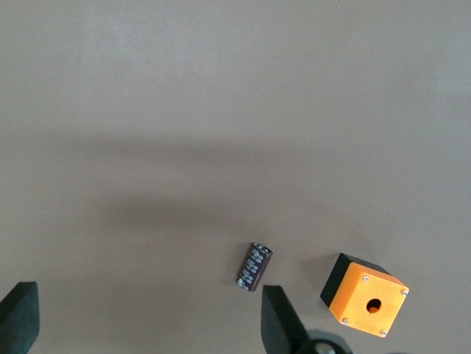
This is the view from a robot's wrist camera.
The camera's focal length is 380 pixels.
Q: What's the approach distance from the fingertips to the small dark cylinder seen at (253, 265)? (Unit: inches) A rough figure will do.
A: 14 in from the fingertips.
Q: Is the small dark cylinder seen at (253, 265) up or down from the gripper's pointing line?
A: You'd move down.
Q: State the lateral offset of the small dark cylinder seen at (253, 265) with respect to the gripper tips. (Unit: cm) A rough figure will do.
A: 12 cm right.
